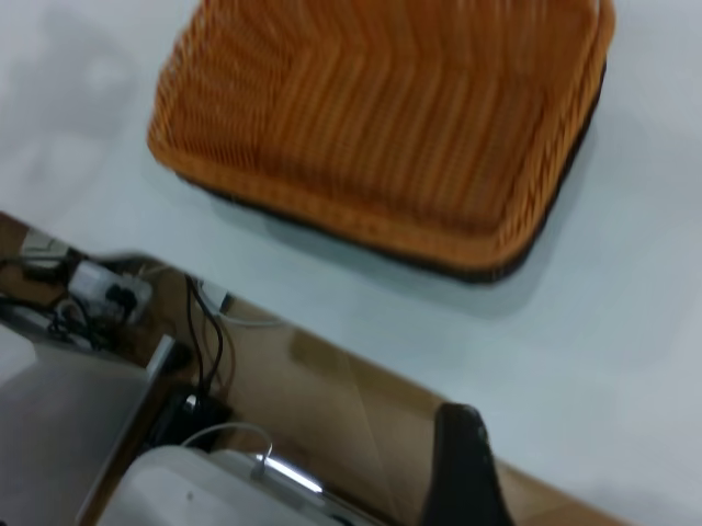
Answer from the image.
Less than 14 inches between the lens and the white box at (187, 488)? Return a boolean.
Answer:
false
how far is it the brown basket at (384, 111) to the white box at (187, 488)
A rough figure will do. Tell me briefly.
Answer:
Straight line: 21 inches.
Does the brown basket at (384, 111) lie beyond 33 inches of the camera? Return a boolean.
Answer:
false
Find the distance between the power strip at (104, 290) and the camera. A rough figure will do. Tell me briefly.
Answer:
58 inches or so.
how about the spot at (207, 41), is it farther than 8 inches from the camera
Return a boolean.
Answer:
true
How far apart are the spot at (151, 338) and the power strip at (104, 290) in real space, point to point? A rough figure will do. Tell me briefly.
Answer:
They're about 6 inches apart.
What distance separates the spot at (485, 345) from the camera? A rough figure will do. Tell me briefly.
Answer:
About 21 inches from the camera.
